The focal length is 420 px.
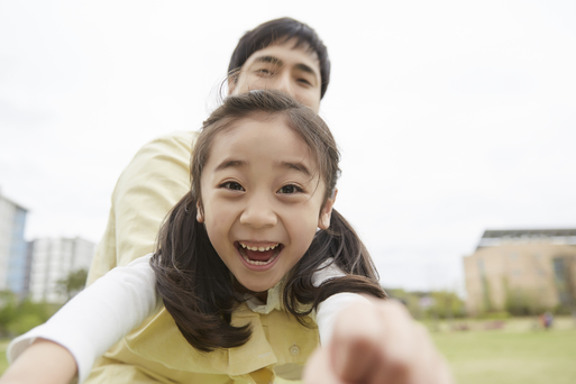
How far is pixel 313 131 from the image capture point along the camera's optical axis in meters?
1.01

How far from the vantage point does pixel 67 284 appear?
25.7 m

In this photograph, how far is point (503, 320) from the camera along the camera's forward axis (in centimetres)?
2679

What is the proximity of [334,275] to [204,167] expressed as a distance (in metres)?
0.41

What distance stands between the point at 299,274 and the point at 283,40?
1.11m

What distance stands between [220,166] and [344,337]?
602mm

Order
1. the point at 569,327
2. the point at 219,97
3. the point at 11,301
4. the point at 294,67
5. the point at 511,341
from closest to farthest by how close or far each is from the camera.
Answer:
the point at 219,97, the point at 294,67, the point at 511,341, the point at 569,327, the point at 11,301

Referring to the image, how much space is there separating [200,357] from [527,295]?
34031mm

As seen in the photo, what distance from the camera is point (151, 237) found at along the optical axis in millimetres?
1157

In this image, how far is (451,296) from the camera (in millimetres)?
29173

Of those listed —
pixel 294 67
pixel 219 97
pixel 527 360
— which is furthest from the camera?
pixel 527 360

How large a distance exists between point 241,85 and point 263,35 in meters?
0.30

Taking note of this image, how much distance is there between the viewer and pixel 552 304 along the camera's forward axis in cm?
3010

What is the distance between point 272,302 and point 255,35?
47.3 inches

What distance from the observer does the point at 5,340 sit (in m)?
21.8

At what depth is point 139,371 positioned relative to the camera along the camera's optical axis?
1210mm

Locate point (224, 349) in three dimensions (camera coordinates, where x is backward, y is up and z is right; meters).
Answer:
(-1.00, -0.38, -0.16)

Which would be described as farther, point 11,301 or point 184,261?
point 11,301

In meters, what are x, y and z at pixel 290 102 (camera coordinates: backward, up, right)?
(-1.05, 0.22, 0.01)

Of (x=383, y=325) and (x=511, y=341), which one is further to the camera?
(x=511, y=341)

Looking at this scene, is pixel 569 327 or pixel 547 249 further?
pixel 547 249

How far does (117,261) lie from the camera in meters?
1.22

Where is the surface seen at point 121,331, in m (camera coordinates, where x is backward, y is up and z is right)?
(-0.72, -0.25, -0.29)
